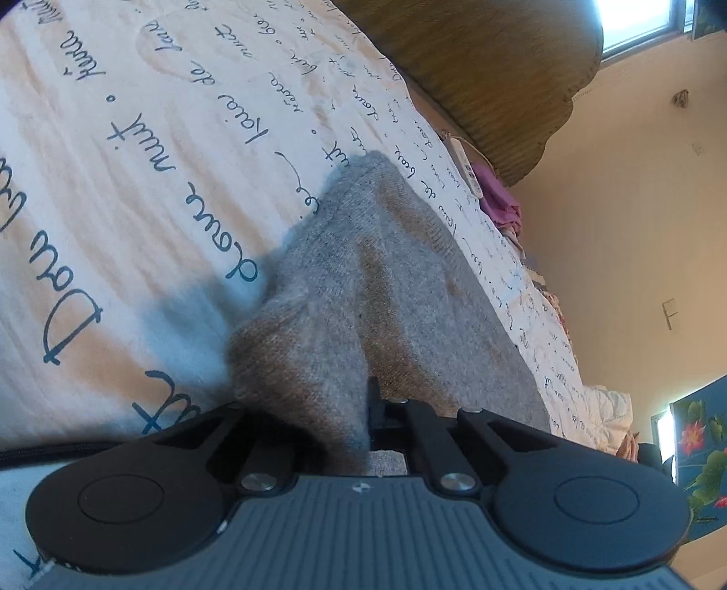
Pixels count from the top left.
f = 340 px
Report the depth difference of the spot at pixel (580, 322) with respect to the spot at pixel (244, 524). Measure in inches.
By about 66.6 inches.
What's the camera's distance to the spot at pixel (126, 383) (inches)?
About 3.4 inches from the camera.
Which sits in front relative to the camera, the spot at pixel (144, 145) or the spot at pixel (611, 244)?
Should be the spot at pixel (144, 145).
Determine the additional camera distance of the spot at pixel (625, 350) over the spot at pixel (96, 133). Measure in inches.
The gap is 58.7 inches.
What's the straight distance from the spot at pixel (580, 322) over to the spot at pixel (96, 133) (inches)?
It comes to 86.5 inches.
